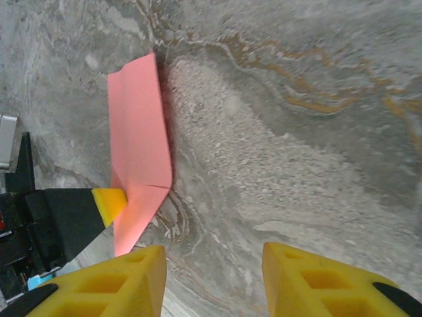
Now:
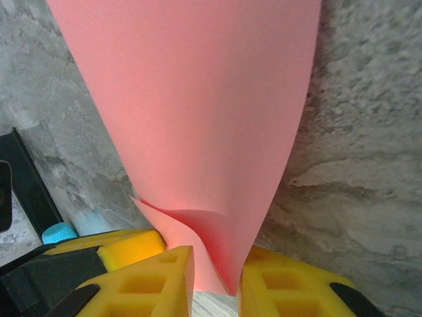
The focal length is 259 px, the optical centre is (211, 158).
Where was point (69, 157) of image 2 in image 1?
[87, 174]
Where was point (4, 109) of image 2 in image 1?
[26, 115]
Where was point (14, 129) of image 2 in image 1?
[27, 133]
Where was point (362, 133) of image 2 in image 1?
[288, 211]
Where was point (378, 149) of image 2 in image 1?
[293, 219]
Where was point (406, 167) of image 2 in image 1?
[302, 229]
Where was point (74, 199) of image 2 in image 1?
hidden
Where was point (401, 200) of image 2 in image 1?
[299, 243]
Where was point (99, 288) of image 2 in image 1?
on the gripper
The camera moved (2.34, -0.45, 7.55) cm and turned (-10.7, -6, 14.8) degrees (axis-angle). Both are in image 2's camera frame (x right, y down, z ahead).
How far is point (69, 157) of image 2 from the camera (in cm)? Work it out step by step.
In image 1: (87, 174)
Lens distortion: small
Corrected for the turn = (87, 174) rotated by (10.7, 6, -14.8) degrees = (121, 153)
Disparity in x = 121 - 69 = 52 px
Pixels from centre = 121 - 211 = -90 px
Depth = (focal length × move right - pixels from centre × move ahead) / disparity = (259 × 2.34 - (-90) × 7.55) / 52 = (606.06 - (-679.5)) / 52 = 1285.56 / 52 = 24.7 cm
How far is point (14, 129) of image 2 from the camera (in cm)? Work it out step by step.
In image 1: (27, 133)
Lens distortion: small
Corrected for the turn = (27, 133) rotated by (10.7, 6, -14.8) degrees = (56, 130)
Disparity in x = 56 - 14 = 42 px
Pixels from centre = 56 - 211 = -155 px
Depth = (focal length × move right - pixels from centre × move ahead) / disparity = (259 × 2.34 - (-155) × 7.55) / 42 = (606.06 - (-1170.25)) / 42 = 1776.31 / 42 = 42.3 cm
